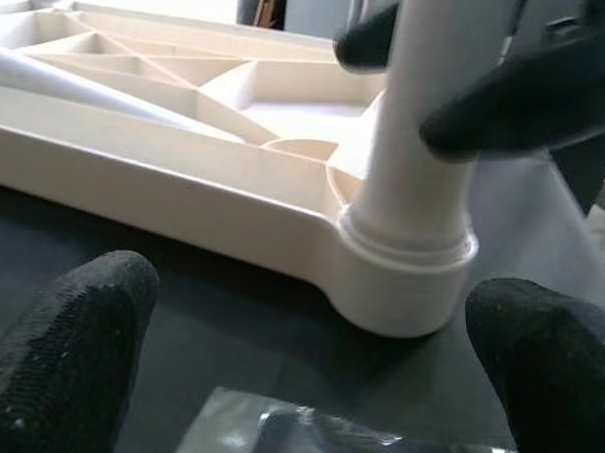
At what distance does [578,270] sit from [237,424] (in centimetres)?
20.2

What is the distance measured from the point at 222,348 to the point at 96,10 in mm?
483

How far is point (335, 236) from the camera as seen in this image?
21.0 centimetres

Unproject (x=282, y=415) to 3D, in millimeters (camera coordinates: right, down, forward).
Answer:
(-7, 63, 176)

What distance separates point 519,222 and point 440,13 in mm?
191

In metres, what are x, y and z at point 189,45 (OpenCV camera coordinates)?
(-0.116, -0.185, 0.520)

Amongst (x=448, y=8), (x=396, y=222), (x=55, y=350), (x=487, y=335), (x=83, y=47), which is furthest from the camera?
(x=83, y=47)

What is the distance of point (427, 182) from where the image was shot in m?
0.192

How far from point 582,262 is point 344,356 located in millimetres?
161

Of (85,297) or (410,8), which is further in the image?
(410,8)

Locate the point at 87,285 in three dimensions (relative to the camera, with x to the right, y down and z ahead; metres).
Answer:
(-0.032, 0.009, 0.077)

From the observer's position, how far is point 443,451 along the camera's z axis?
6.77 inches

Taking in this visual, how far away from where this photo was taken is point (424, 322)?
8.39 inches

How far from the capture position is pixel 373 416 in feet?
0.592

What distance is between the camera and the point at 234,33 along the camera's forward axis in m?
0.511

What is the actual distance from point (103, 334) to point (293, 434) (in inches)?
4.40

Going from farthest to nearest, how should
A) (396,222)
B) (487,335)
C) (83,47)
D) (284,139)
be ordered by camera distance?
(83,47)
(284,139)
(396,222)
(487,335)

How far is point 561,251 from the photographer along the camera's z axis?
11.58 inches

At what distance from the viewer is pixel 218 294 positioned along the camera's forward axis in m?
0.224

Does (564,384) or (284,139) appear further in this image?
(284,139)

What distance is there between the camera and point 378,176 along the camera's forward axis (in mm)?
198

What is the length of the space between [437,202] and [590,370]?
13.0cm

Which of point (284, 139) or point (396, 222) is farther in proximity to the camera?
point (284, 139)
